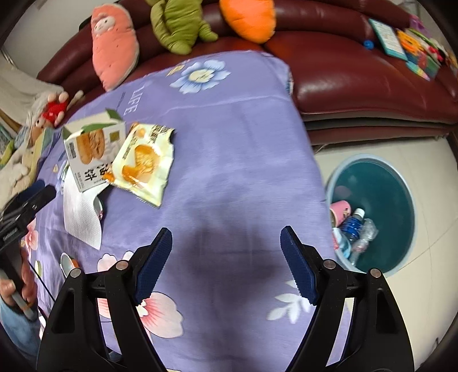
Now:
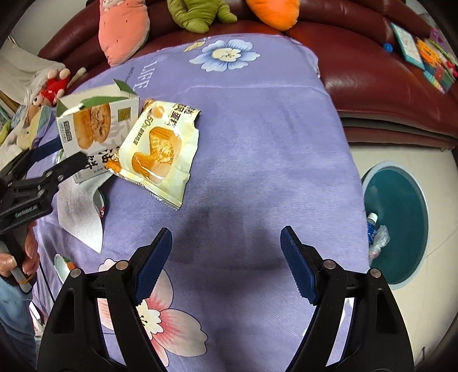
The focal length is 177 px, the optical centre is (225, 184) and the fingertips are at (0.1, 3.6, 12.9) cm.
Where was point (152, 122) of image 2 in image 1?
[136, 141]
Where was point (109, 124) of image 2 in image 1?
[104, 145]
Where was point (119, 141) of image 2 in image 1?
[112, 157]
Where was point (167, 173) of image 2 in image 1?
[149, 180]
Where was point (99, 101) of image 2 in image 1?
[95, 127]
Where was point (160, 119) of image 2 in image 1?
[142, 138]
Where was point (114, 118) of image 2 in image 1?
[107, 139]
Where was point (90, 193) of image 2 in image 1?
[91, 200]
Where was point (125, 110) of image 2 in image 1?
[115, 133]
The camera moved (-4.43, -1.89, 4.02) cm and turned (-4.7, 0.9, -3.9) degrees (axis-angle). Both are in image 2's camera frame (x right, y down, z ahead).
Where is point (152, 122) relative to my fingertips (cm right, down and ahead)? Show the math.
Same point in image 1: (136, 141)
Lens distortion: too large to triangulate
Estimated depth: about 18.1 cm
Right of the camera: about -8.4 cm
Down from the camera: about -7.1 cm
Offset = (right, down, depth) - fingertips = (-8.4, -7.1, 18.1) - (0.1, 3.6, 12.9) = (-8.5, -10.7, 5.2) cm
Between the fingers? no
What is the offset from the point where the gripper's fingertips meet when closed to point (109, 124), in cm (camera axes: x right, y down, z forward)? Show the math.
Same point in image 1: (104, 145)
Lens distortion: too large to triangulate
Estimated depth: about 15.2 cm
Right of the camera: about -12.5 cm
Down from the camera: about -6.4 cm
Offset = (right, down, depth) - fingertips = (-12.5, -6.4, 15.2) - (0.1, 3.6, 12.9) = (-12.6, -10.0, 2.3) cm
Between the fingers? no
